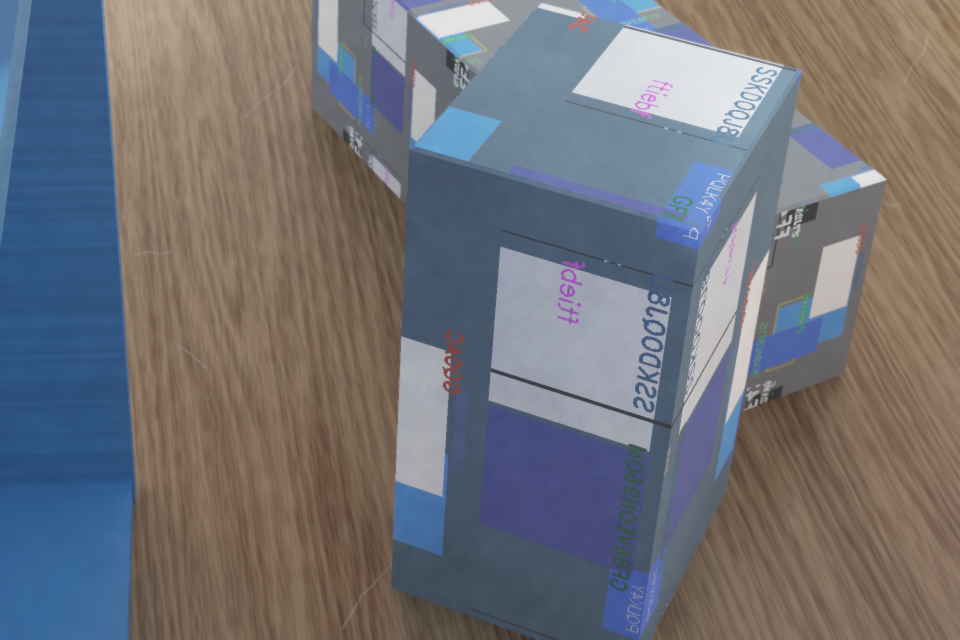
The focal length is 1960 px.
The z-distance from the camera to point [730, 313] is 451 millimeters.
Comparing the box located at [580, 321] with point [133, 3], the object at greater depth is point [133, 3].
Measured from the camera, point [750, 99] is 433 millimeters away.
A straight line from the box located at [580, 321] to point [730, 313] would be 50 millimeters long.
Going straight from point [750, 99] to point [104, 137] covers 144 millimeters.
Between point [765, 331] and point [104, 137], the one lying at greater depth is point [765, 331].
